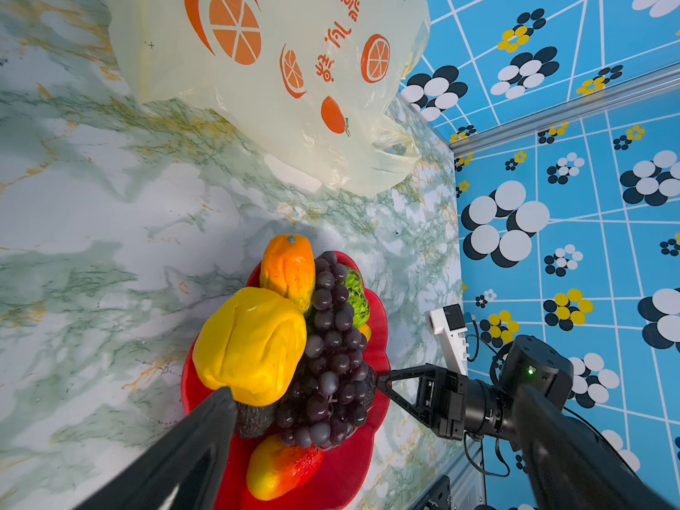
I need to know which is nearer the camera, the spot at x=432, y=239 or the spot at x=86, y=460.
the spot at x=86, y=460

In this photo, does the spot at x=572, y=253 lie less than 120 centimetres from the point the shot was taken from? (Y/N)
Y

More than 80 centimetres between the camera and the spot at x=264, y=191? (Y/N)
N

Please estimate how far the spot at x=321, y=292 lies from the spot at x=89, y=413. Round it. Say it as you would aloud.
eighteen centimetres

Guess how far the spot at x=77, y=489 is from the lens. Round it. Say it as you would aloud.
twenty-two centimetres

